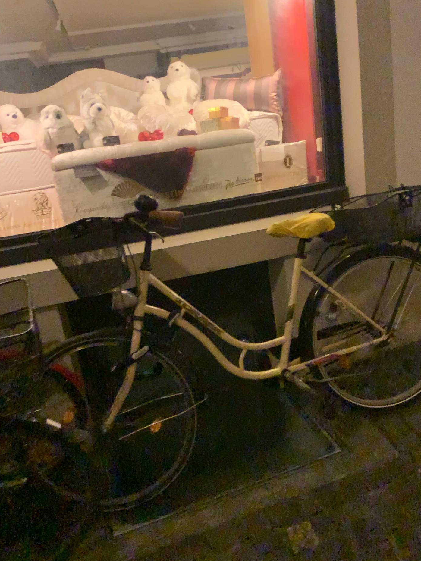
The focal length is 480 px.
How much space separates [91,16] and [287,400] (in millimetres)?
1891

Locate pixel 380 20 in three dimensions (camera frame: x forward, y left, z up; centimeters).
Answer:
(204, -73, 111)

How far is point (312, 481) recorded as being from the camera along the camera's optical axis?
1.80 meters

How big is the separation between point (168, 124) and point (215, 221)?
1.67 feet

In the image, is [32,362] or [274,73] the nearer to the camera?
[32,362]

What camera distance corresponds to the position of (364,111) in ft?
6.95

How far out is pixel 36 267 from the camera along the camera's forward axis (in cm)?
188

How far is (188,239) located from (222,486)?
3.27ft

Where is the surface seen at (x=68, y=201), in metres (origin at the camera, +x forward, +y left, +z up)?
(2.16, 0.64, 0.36)

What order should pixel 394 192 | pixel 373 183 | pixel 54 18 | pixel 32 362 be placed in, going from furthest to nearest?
pixel 373 183
pixel 54 18
pixel 394 192
pixel 32 362

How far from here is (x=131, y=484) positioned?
2.04 m

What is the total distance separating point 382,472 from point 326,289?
2.32ft

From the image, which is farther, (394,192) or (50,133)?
(50,133)

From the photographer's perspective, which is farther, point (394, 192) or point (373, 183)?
point (373, 183)

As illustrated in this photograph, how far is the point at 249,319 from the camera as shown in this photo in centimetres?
248

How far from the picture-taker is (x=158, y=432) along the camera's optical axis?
1907 mm

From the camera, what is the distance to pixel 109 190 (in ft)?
7.19

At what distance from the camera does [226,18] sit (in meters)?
2.13

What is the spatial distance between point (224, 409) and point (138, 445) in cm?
53

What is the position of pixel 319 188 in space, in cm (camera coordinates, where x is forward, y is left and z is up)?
(240, -55, 46)

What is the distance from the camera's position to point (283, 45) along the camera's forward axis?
99.6 inches

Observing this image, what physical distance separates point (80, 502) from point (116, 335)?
26.4 inches

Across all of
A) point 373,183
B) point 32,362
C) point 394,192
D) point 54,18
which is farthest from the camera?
point 373,183
